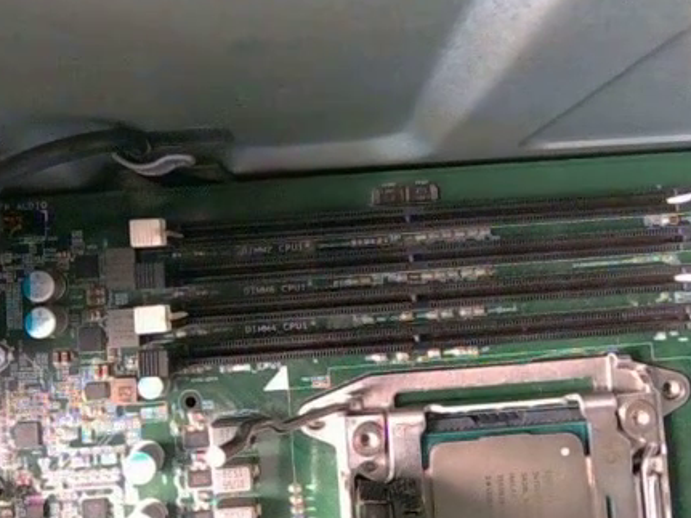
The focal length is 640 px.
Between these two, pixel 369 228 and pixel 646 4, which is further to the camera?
pixel 369 228

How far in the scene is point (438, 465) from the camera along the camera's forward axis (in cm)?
15.8

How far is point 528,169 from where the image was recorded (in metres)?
0.17

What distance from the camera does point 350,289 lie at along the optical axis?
0.541ft

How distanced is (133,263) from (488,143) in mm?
93

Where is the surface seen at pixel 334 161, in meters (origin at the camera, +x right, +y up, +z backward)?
(-0.003, 0.026, -0.166)

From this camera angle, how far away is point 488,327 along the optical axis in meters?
0.17

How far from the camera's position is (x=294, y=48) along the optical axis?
3.66 inches

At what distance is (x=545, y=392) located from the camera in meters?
0.17

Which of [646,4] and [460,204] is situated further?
[460,204]

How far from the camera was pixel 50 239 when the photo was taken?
165mm

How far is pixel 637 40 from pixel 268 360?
0.371ft

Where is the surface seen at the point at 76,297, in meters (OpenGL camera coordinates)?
(-0.070, -0.010, -0.165)

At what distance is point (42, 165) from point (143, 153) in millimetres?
24

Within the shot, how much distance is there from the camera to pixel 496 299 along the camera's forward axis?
16.5 cm

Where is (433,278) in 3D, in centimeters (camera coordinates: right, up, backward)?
(2.3, -0.5, -16.5)

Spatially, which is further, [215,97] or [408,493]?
[408,493]

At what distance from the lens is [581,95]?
0.12 metres

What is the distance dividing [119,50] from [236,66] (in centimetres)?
1.8

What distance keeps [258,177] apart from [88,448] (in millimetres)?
84

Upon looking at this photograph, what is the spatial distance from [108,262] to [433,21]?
0.366 ft

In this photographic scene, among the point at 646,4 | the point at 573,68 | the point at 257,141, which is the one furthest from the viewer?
the point at 257,141

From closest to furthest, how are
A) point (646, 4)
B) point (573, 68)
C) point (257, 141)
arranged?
point (646, 4) → point (573, 68) → point (257, 141)
